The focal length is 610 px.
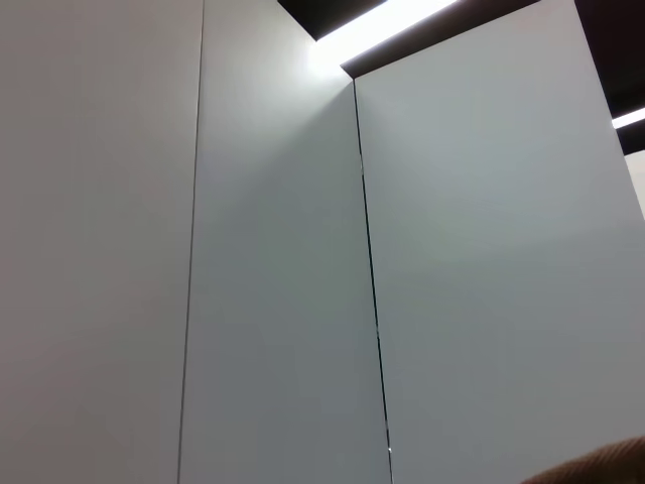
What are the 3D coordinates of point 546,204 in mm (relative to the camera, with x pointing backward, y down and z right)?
(-894, -59, 334)

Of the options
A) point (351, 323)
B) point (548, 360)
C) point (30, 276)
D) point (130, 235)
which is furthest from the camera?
point (351, 323)

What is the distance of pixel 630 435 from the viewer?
75.0 centimetres

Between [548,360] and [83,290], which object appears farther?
[548,360]

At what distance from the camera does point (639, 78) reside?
289.7 cm

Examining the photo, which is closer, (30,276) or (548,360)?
(30,276)

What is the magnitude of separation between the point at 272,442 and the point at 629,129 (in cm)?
312.8

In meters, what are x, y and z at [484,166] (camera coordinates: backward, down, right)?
(-0.969, -0.123, 0.265)

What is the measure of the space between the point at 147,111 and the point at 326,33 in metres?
2.504

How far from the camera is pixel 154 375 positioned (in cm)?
56.7

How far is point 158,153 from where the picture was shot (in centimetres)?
65.5

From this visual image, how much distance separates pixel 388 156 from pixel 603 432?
1.809 ft

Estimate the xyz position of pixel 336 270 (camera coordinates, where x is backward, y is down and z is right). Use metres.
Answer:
(-0.925, 0.039, 0.031)

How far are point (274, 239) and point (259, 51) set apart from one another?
0.296 metres

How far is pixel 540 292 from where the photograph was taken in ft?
2.823

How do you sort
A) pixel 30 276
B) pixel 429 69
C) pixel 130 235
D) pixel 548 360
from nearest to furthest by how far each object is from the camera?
pixel 30 276
pixel 130 235
pixel 548 360
pixel 429 69

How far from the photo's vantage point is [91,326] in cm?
52.3

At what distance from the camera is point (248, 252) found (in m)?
0.744

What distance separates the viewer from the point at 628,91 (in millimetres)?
3002

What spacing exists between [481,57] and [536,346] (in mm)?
491

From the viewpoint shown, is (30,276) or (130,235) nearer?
(30,276)

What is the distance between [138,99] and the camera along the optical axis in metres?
0.651

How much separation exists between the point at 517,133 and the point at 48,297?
729mm
